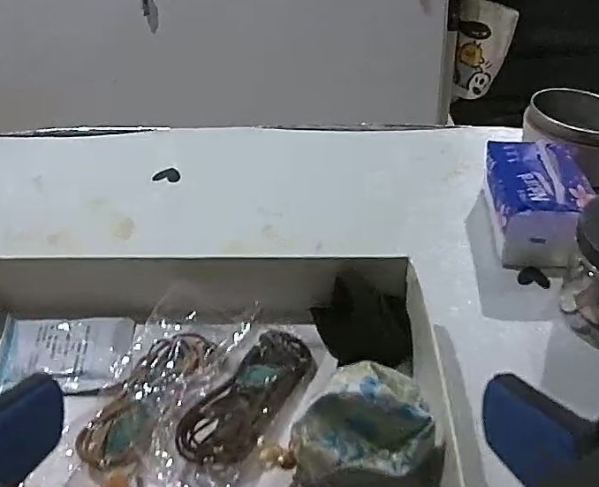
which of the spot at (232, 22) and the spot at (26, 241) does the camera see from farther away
I think the spot at (232, 22).
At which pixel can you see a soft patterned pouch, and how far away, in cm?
(367, 431), 34 cm
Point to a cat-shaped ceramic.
I can't find the cat-shaped ceramic in this picture.
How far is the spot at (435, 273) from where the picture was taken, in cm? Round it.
Depth: 51 cm.
